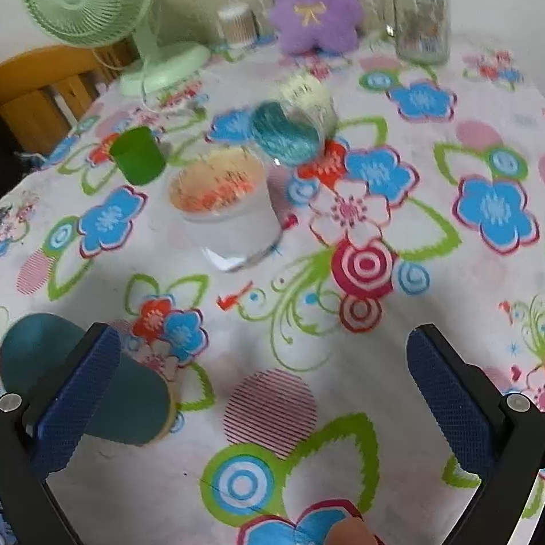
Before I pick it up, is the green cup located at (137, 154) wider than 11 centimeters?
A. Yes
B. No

B

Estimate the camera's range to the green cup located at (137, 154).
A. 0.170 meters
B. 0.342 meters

B

